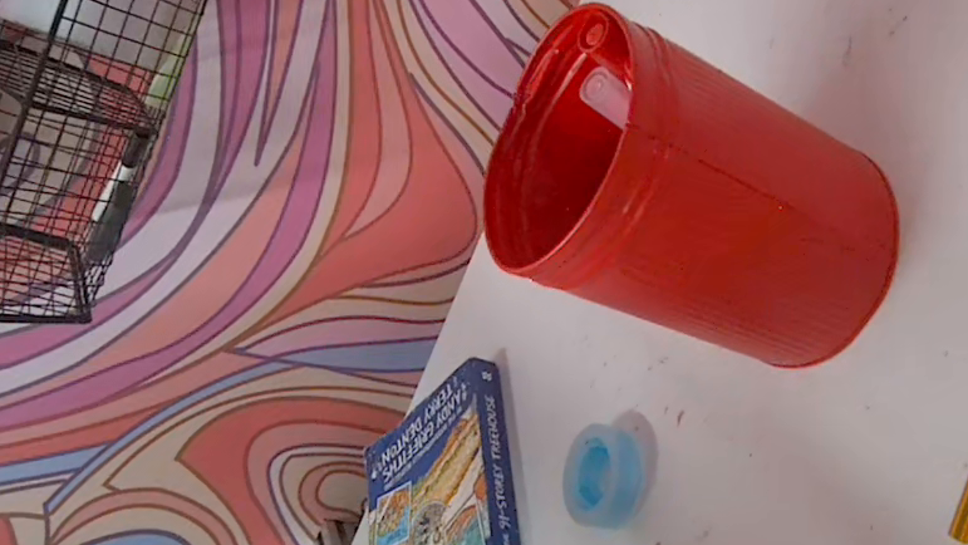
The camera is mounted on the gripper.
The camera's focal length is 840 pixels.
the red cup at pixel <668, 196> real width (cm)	9.5
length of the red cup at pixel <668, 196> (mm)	181
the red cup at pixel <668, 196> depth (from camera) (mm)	303
